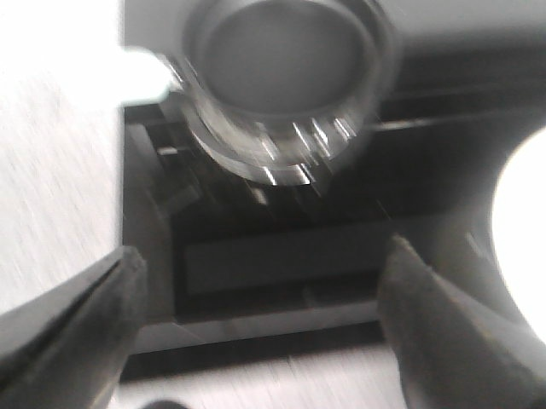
**Question:** What distance separates the surface at (x=43, y=388) from the surface at (x=436, y=67) (centimetres)?
**Answer:** about 43.0 cm

**Question:** Depth of the surface at (x=158, y=331) from the viewer (centimetres)?
**Answer:** about 30.9 cm

**Question:** Less than 20 cm between the lens and the surface at (x=19, y=164)?
**Answer:** no

